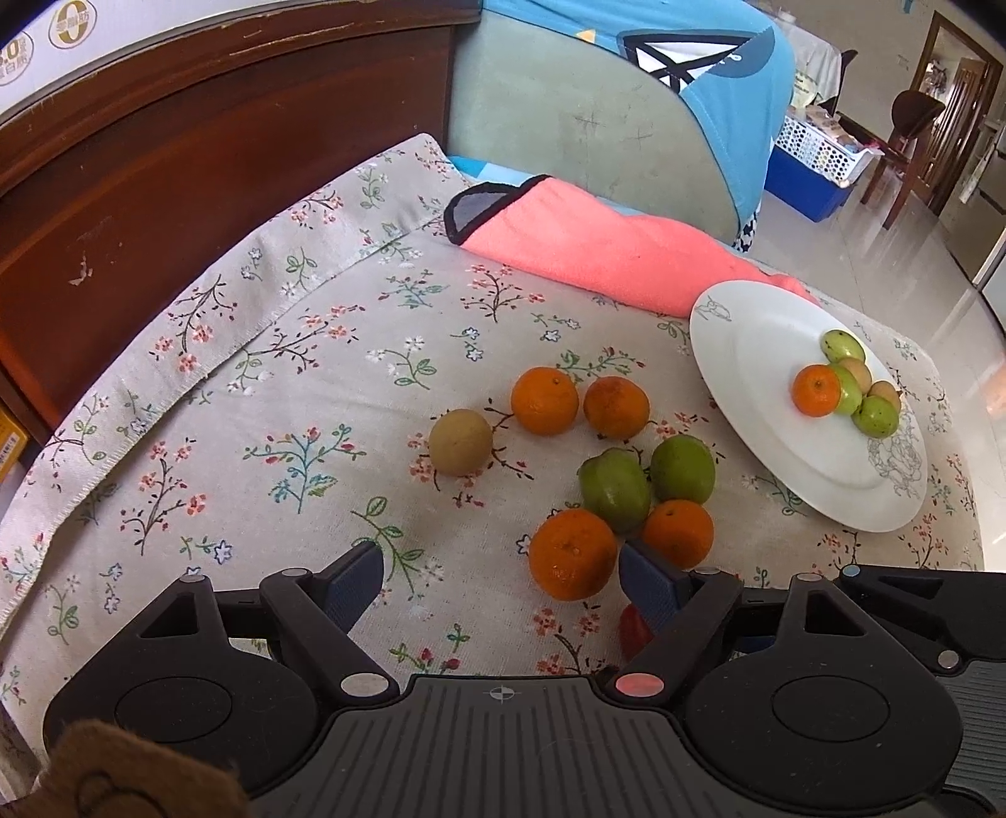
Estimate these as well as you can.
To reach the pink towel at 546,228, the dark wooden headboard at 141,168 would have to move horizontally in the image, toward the right.
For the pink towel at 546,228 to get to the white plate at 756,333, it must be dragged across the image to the right.
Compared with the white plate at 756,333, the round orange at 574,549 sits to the left in the photo.
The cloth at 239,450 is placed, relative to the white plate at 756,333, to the left in this shot.
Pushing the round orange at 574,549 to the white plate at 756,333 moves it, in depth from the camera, farther
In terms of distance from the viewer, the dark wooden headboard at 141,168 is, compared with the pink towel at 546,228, closer.
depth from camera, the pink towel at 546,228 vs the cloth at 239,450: farther
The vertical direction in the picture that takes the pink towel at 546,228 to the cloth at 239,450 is down.
